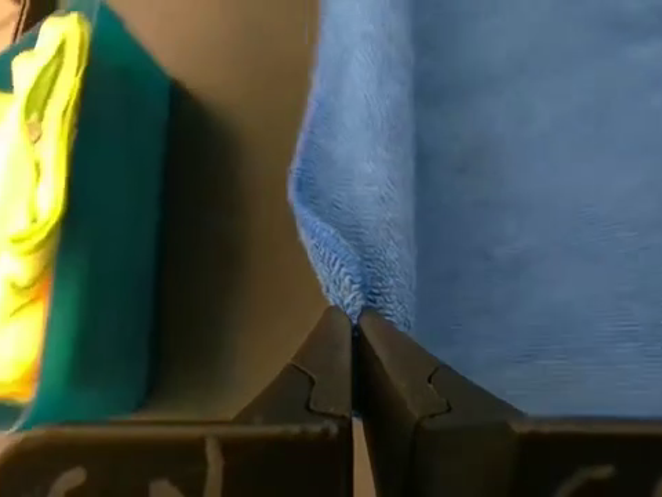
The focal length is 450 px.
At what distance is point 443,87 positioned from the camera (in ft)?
0.71

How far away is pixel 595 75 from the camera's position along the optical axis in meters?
0.19

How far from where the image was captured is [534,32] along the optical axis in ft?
0.68

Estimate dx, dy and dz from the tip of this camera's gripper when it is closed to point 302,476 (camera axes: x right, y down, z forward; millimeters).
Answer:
(-7, -2, -74)

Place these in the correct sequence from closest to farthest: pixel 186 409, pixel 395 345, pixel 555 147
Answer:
pixel 395 345 < pixel 555 147 < pixel 186 409

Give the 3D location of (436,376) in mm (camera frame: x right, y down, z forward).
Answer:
(16, 20, 71)

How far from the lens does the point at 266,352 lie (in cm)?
21.7

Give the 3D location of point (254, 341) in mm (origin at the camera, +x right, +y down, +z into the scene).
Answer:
(-39, 47, 222)

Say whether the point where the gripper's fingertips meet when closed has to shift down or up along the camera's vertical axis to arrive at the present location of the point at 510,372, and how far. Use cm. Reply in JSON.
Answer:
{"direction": "down", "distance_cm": 2.5}

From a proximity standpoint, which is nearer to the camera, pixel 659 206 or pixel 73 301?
pixel 659 206

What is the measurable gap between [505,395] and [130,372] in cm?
18.5

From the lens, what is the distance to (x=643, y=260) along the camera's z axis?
162 millimetres

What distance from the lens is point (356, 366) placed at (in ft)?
0.29

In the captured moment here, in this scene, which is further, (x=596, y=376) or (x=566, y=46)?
(x=566, y=46)

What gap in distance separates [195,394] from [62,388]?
0.06 m

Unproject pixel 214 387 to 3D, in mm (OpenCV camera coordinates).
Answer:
(-60, 71, 225)

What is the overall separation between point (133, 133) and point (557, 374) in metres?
0.26

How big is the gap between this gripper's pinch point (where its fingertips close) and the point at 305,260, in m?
0.11

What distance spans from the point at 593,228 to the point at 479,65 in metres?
0.09

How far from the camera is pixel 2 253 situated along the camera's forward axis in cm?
20.9

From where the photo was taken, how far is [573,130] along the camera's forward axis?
18.6 centimetres

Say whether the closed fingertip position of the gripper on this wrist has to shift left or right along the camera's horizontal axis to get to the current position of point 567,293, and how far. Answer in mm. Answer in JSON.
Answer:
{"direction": "right", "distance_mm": 82}

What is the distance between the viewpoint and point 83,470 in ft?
0.11

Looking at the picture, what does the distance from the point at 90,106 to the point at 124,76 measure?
4.1 cm

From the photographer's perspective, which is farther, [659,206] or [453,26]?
[453,26]

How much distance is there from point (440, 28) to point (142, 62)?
0.19m

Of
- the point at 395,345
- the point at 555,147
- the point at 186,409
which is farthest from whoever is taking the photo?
the point at 186,409
